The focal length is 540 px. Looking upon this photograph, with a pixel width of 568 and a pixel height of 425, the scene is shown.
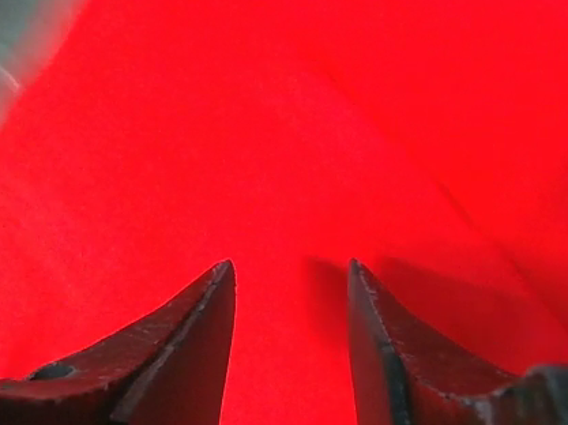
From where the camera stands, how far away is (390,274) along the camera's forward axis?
0.16 m

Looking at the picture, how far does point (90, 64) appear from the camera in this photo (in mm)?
199

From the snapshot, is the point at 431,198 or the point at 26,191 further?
the point at 26,191

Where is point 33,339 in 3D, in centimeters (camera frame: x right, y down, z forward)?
(-10.8, 5.5, 23.4)

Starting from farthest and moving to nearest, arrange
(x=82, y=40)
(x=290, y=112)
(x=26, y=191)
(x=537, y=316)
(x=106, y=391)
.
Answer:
1. (x=26, y=191)
2. (x=82, y=40)
3. (x=290, y=112)
4. (x=537, y=316)
5. (x=106, y=391)

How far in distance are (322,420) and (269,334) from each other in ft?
0.11

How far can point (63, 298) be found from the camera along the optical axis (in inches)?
8.75

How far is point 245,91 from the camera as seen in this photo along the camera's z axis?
0.572 ft

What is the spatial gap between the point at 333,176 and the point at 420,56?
44 mm

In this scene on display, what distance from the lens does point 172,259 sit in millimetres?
197

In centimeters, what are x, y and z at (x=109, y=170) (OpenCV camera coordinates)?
(-6.5, -1.6, 20.2)

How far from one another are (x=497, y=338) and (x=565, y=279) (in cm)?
2.5

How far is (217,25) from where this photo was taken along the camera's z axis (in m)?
0.17

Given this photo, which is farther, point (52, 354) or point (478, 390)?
point (52, 354)

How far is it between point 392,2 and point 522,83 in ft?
0.14

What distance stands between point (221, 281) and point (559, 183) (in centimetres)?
9.2

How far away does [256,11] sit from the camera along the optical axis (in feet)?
0.55

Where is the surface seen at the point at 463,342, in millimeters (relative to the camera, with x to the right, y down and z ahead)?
(53, 39, 156)

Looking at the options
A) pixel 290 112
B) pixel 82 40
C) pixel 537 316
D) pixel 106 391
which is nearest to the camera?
pixel 106 391

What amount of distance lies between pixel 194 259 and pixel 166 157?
3.7 cm

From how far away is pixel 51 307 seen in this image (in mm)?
226

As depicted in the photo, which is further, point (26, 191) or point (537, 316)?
point (26, 191)

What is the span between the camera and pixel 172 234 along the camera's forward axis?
0.640 feet
